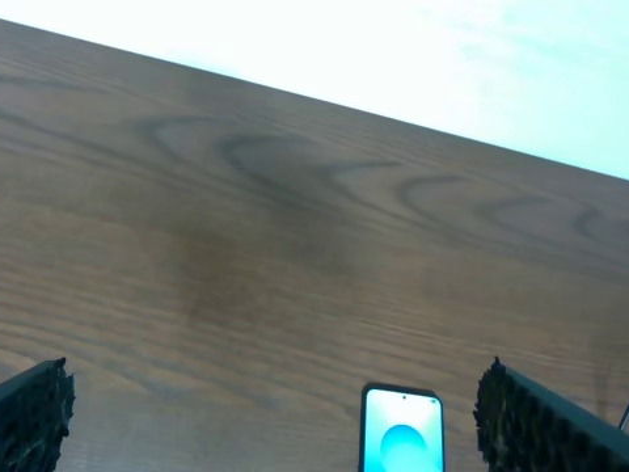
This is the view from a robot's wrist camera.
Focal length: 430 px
**Question:** Relative to the hand, does the phone near (402, 433) fall on the left or right? Use a full sentence.
**Answer:** With respect to the fingers, the phone near (402, 433) is located on the right.

**Question:** Teleop check — nudging the hand 40 centimetres forward, would it still be short of the phone near (402, 433)? Return a boolean.
**Answer:** false

